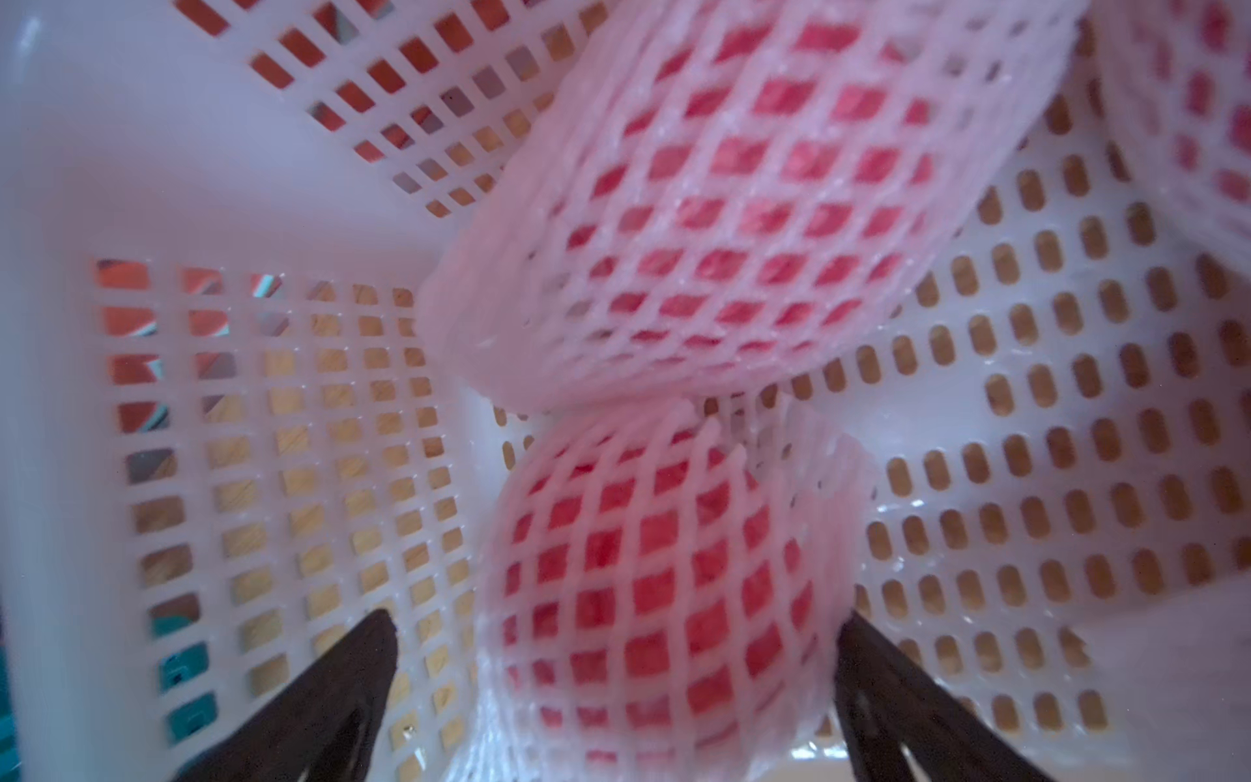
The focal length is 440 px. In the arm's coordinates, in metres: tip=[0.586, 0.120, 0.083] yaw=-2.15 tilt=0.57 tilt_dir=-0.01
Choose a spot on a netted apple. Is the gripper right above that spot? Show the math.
Netted apple: pixel (649, 595)
Where the gripper would land: (615, 631)
Gap right in the image ≈ 0.010 m
Gap up in the image ≈ 0.011 m
Image right, in the arm's axes = (cos(yaw), sin(yaw)) = (cos(-2.15), sin(-2.15)) = (-0.547, -0.837)
Image up, in the arm's axes = (-sin(yaw), cos(yaw)) = (0.837, -0.547)
Move = gap right · image right + gap up · image up = 0.010 · (-0.547, -0.837) + 0.011 · (0.837, -0.547) = (0.004, -0.014) m
Target = tip + move = (0.586, 0.120) + (0.004, -0.014) = (0.590, 0.106) m
Length of the move = √(0.004² + (-0.014)²) = 0.015 m
Lined up (within 0.02 m)? 0.015 < 0.02, so yes
